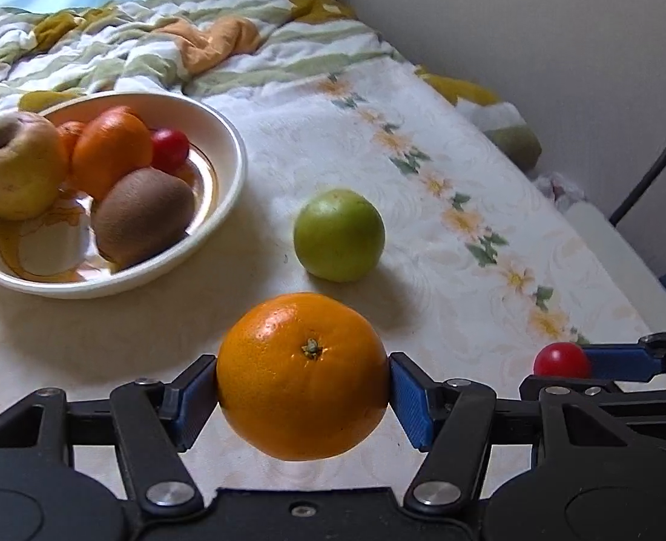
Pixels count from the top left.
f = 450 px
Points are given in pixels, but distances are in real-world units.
Please give distance of pixel (102, 77) from pixel (333, 2).
26.8 in
depth of pixel (116, 290)
8.6 in
which one closer to camera, pixel (251, 345) or pixel (102, 77)?
Pixel (251, 345)
Is it pixel (458, 89) or pixel (597, 163) that's farther from the camera?
Pixel (597, 163)
